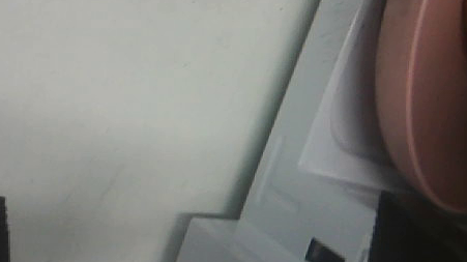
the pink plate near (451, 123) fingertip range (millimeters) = 253
